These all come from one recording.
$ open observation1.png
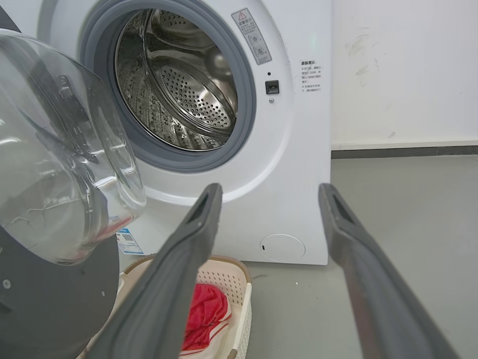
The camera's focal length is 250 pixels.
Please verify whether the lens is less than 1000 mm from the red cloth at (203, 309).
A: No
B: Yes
B

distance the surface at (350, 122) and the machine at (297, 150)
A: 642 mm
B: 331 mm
A

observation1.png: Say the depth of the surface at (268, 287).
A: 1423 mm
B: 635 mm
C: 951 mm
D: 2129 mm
B

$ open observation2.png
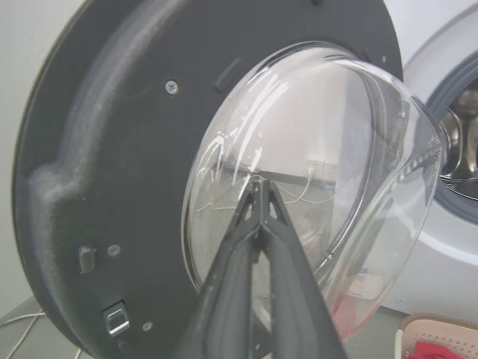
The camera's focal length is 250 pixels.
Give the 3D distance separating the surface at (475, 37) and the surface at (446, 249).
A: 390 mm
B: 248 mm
A

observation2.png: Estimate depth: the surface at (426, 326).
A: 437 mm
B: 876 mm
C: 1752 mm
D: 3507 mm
A

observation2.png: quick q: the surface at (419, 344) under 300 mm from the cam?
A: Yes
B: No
B

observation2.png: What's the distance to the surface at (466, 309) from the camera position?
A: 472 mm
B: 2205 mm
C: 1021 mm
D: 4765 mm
A

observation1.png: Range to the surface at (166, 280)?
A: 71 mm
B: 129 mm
A

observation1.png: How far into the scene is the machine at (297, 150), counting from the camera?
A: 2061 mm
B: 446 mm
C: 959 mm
B

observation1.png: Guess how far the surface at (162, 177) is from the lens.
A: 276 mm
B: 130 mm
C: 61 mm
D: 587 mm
D

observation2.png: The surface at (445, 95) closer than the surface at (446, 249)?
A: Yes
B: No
A

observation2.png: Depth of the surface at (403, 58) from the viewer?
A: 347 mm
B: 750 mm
A

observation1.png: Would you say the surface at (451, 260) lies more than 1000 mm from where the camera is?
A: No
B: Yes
A

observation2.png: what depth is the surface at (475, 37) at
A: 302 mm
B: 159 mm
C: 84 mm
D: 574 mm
A

